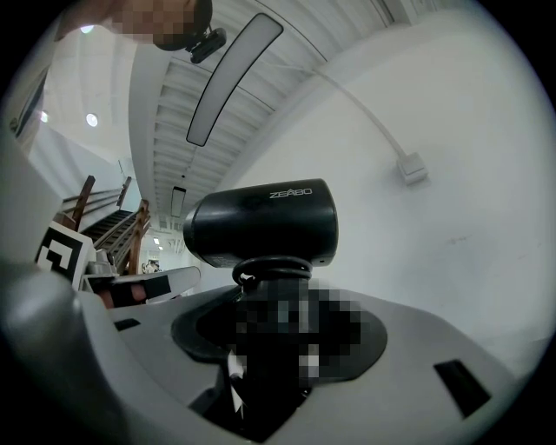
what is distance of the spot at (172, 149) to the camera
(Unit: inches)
51.5

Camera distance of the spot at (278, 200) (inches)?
3.8

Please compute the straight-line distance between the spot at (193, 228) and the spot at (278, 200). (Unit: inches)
2.9

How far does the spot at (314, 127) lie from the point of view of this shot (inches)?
26.6

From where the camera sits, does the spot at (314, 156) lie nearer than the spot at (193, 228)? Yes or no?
no

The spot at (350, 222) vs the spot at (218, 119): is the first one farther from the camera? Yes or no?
no

